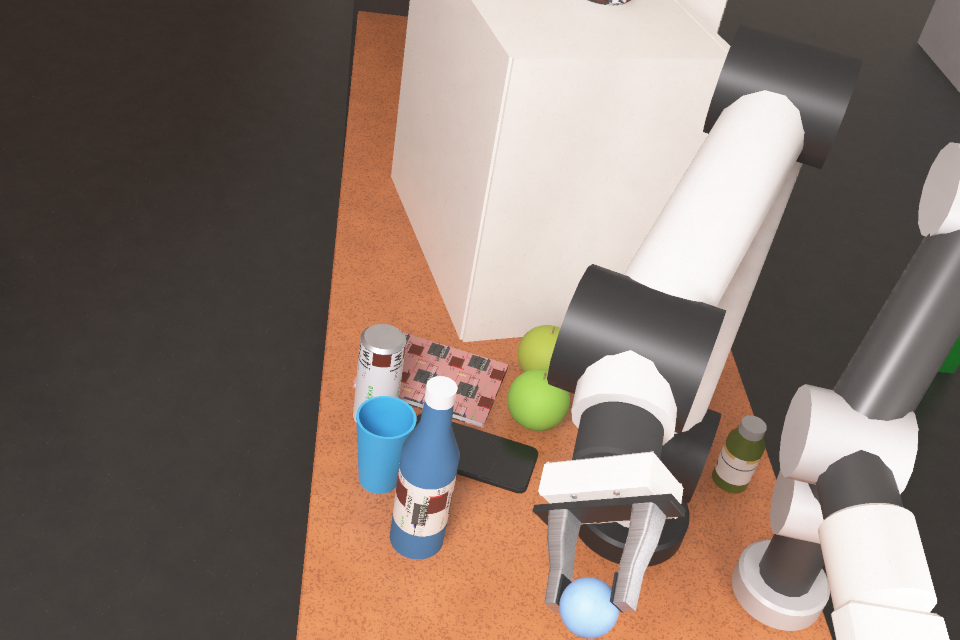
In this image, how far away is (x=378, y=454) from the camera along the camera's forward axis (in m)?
1.146

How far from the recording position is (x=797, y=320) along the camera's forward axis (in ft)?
8.869

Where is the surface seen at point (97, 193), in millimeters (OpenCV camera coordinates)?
(-983, -325, 2685)

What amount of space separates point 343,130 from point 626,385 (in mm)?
2481

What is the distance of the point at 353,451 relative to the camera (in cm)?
124.2

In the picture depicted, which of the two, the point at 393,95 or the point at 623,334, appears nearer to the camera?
the point at 623,334

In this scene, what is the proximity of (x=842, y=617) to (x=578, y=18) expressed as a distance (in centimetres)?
79.8

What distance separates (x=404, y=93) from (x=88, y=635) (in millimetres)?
1030

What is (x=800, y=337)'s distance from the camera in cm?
264.9

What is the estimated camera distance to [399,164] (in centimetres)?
165.9

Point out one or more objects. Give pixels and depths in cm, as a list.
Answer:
- bottle [740,455]: 124.0 cm

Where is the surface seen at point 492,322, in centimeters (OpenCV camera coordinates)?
(1.7, 0.3, 141.6)

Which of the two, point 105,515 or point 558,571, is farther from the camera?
point 105,515

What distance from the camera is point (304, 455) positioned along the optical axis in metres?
2.105

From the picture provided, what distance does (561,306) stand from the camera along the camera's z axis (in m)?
1.435

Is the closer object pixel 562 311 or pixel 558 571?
pixel 558 571

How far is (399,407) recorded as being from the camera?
1.178 m

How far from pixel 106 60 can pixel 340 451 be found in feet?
7.917
